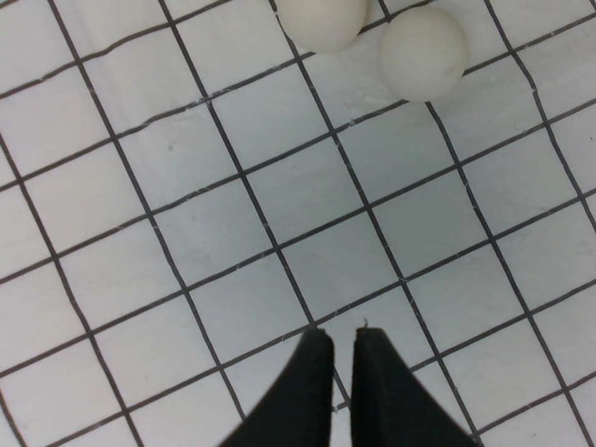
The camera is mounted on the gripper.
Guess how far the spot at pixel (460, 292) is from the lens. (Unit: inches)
10.2 inches
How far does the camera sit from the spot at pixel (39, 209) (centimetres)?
26.6 centimetres
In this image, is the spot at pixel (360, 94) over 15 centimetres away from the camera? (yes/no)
yes
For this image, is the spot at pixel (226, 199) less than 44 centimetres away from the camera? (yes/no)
yes
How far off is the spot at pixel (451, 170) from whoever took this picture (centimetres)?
26.3 centimetres
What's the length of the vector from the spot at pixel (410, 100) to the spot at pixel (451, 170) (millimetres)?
38 millimetres
